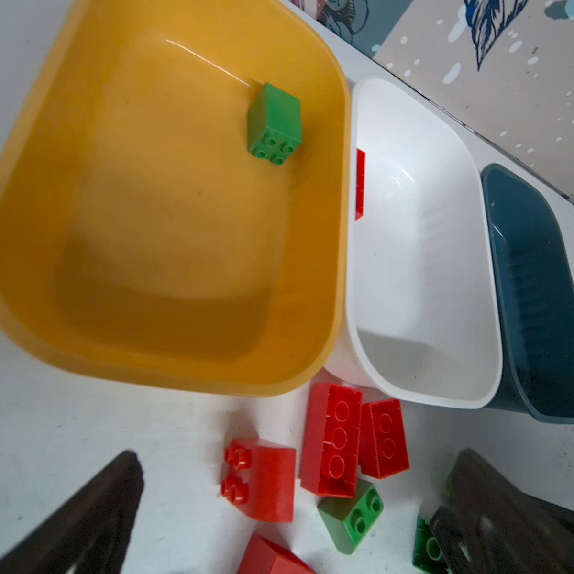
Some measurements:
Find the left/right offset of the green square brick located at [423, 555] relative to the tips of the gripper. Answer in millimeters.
Right: 101 mm

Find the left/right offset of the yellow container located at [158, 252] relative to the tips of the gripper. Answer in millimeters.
Left: 84 mm

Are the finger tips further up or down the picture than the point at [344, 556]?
Up

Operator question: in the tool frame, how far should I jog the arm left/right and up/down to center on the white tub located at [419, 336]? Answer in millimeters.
Right: 123 mm; down: 97 mm

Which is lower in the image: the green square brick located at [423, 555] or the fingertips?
The green square brick located at [423, 555]

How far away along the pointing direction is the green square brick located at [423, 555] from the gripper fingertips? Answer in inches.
2.8 in

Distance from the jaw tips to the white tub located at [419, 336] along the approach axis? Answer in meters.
0.193 m

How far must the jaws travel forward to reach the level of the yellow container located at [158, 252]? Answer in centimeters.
12.9 cm

